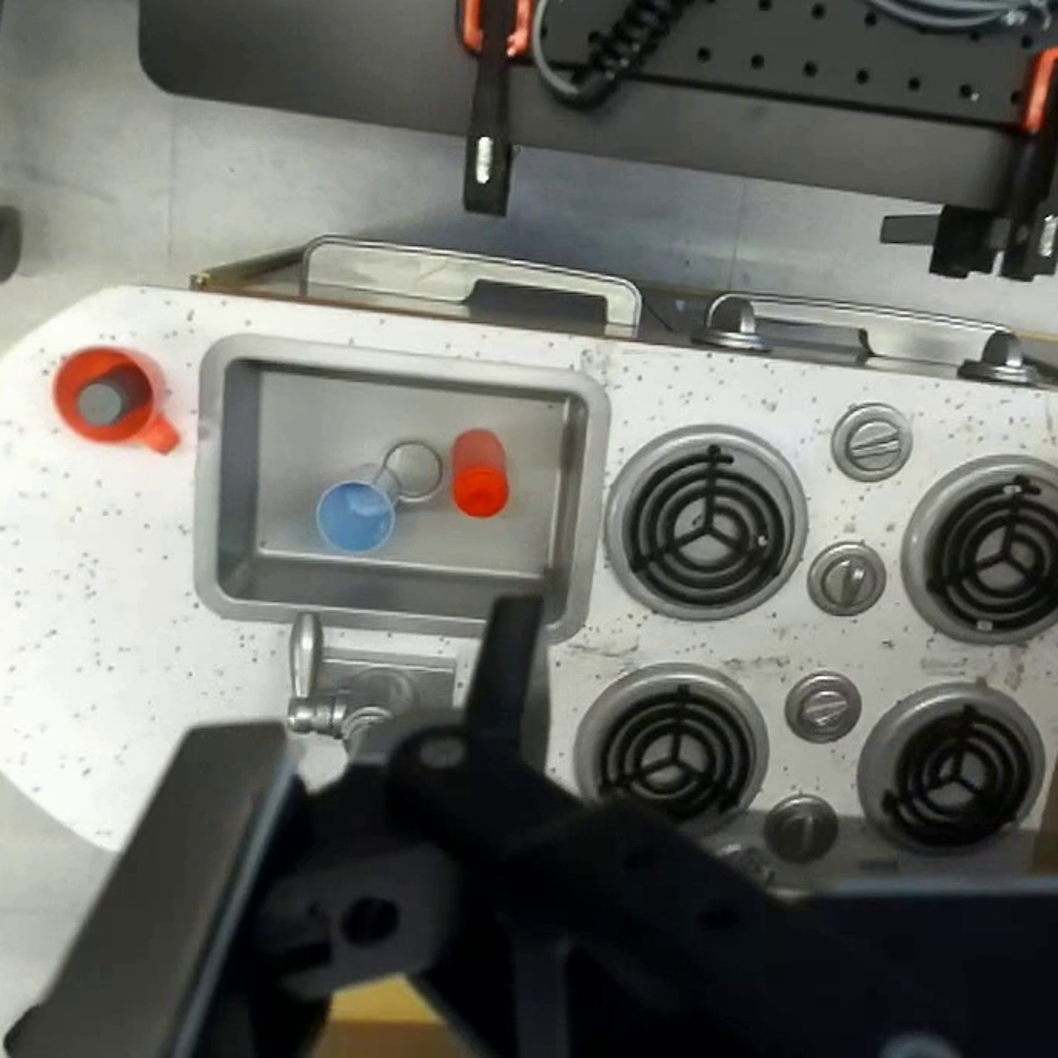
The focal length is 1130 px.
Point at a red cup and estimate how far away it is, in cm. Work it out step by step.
Location: (83, 364)
Edges: (111, 444), (125, 350)
Span in the image = √((125 - 111)² + (444 - 350)²) = 95 px
Physical span ≈ 5.4 cm
Distance from the camera = focal length × physical span / span in the image = 1130 × 5.4 / 95 = 64.2 cm
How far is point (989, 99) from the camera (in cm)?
53.3
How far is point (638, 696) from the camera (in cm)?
76.1
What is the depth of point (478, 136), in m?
0.49
